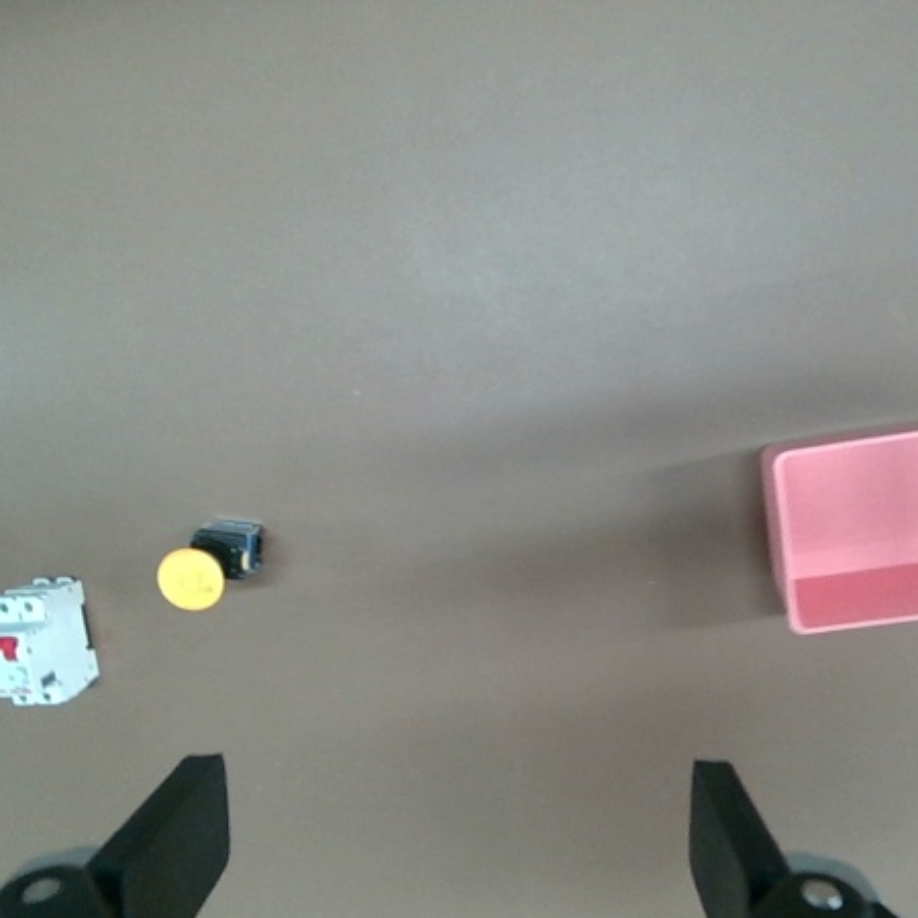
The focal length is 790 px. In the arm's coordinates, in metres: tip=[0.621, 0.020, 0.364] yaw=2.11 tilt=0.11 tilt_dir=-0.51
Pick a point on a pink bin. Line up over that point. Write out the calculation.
Pink bin: at (902, 525)
Going straight down, the gripper lands at: (548, 489)
Gap right in the picture: about 0.228 m
Gap up in the picture: about -0.024 m
Picture right, in the arm's axes = (cos(yaw), sin(yaw)) = (cos(2.11), sin(2.11)) = (-0.513, 0.858)
Picture up, in the arm's axes = (-sin(yaw), cos(yaw)) = (-0.858, -0.513)
Move = gap right * picture right + gap up * picture up = 0.228 * (-0.513, 0.858) + (-0.024) * (-0.858, -0.513) = (-0.096, 0.208) m
Goal = tip + move = (0.621, 0.020) + (-0.096, 0.208) = (0.525, 0.228) m
Distance to move = sqrt((-0.096)^2 + 0.208^2) = 0.229 m
Lined up to begin with (within 0.02 m)? 0.229 >= 0.02, so no
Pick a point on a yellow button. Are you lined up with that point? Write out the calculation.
Yellow button: at (190, 576)
Going straight down, the gripper lands at: (548, 489)
Gap right in the picture: about -0.210 m
Gap up in the picture: about -0.039 m
Picture right, in the arm's axes = (cos(yaw), sin(yaw)) = (cos(2.11), sin(2.11)) = (-0.513, 0.858)
Picture up, in the arm's axes = (-sin(yaw), cos(yaw)) = (-0.858, -0.513)
Move = gap right * picture right + gap up * picture up = -0.210 * (-0.513, 0.858) + (-0.039) * (-0.858, -0.513) = (0.141, -0.160) m
Goal = tip + move = (0.621, 0.020) + (0.141, -0.160) = (0.762, -0.140) m
Distance to move = sqrt(0.141^2 + (-0.160)^2) = 0.213 m
Lined up (within 0.02 m)? 0.213 >= 0.02, so no
